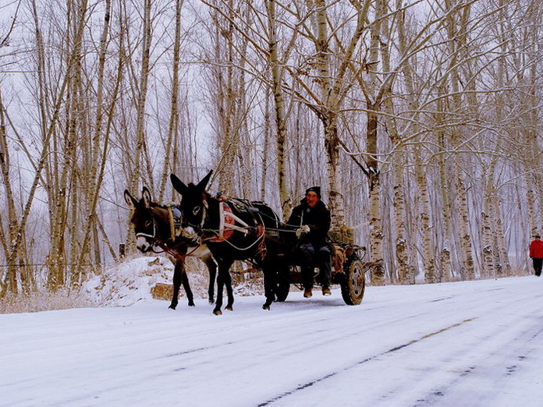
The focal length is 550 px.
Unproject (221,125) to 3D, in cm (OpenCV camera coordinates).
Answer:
(-215, -336, 2400)

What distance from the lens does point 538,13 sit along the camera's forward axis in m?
23.8

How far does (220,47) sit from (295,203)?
1076 centimetres

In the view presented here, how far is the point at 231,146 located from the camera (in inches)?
675

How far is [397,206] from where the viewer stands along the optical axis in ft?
64.8

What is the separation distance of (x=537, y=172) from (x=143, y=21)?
19.8 metres

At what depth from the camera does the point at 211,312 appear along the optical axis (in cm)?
731

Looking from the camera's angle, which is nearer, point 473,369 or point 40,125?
point 473,369

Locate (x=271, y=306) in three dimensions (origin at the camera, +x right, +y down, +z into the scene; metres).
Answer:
(0.01, 1.52, 8.22)

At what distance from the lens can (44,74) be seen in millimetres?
19801

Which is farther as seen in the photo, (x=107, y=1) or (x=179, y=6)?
(x=179, y=6)

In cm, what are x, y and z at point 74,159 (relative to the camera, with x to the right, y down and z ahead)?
(-527, -118, 1481)

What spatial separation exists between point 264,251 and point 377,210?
923 cm

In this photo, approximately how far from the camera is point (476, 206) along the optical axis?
52.0m

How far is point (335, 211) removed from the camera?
14.0 m

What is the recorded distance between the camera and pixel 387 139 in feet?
129

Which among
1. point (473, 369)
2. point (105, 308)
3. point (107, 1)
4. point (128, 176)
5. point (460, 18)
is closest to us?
point (473, 369)

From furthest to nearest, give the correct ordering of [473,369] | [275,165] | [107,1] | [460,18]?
[275,165], [460,18], [107,1], [473,369]

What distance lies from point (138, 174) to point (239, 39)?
24.1 ft

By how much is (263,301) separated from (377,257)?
8.03 meters

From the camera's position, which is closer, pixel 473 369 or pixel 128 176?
pixel 473 369

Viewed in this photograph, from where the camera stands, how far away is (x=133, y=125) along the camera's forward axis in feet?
88.9

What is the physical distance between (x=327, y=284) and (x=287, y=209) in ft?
17.5
